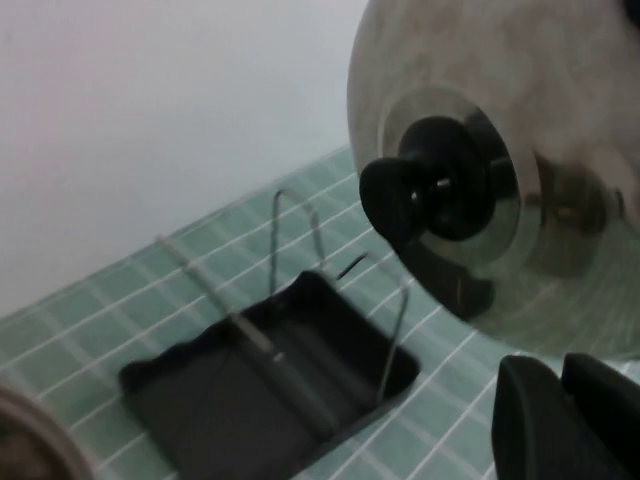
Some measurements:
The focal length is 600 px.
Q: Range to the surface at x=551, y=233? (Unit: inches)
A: I'd estimate 8.6 in.
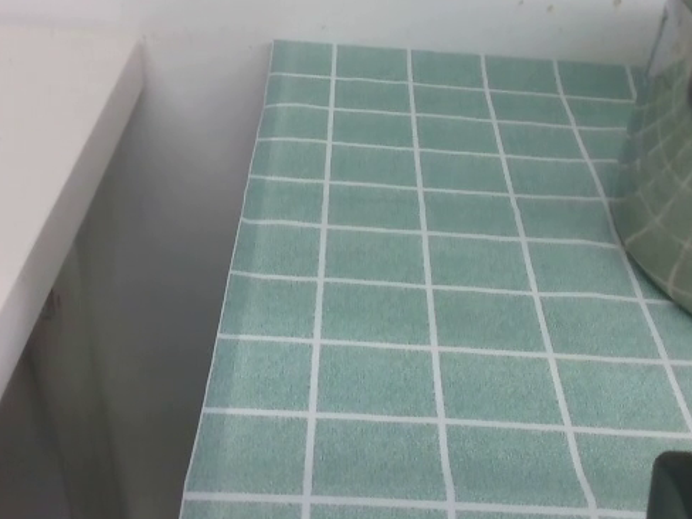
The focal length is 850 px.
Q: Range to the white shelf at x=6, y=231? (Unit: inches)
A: I'd estimate 16.0 in.
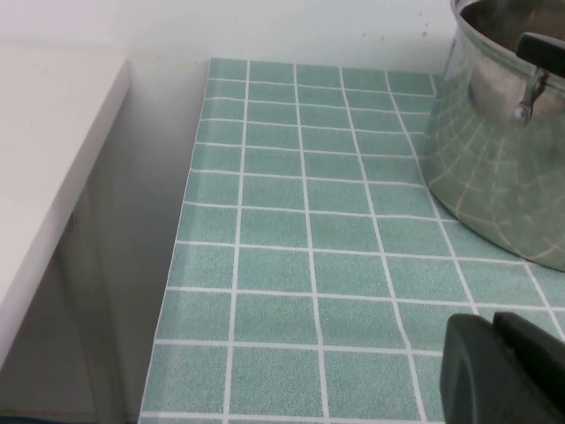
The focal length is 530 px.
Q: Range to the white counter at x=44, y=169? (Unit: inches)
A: I'd estimate 16.0 in.
